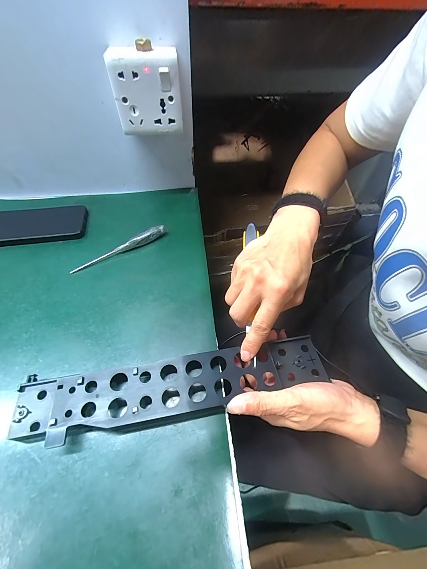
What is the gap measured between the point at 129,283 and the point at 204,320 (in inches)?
4.78

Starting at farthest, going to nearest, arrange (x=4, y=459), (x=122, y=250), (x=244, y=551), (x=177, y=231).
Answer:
1. (x=177, y=231)
2. (x=122, y=250)
3. (x=4, y=459)
4. (x=244, y=551)

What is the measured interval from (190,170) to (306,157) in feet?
0.690

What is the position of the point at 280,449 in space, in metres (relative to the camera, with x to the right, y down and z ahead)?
(0.097, 0.238, 0.345)

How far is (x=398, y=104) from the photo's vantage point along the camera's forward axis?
236 millimetres

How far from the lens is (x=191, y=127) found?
15.34 inches

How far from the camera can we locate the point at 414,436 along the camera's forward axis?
209 millimetres

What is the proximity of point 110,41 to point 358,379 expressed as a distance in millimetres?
539

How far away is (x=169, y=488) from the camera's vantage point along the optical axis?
8.28 inches

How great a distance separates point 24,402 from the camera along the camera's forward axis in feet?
0.764

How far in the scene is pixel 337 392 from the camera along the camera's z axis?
0.230 meters

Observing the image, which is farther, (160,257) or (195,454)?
(160,257)

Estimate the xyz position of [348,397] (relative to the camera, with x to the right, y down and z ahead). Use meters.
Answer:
(0.130, 0.109, 0.230)

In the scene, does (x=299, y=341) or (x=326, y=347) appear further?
(x=326, y=347)

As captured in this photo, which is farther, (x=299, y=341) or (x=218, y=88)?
(x=218, y=88)

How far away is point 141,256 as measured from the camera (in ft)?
1.239

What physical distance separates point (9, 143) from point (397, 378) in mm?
660

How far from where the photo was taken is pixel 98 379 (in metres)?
0.245

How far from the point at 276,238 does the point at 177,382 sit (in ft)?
0.611

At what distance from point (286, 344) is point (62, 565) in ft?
0.871

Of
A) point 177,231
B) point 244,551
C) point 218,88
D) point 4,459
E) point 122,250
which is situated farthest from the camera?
point 218,88

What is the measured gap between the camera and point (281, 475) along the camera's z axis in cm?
32.9

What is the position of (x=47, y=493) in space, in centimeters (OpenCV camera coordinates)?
(-14.3, 18.0, 20.6)
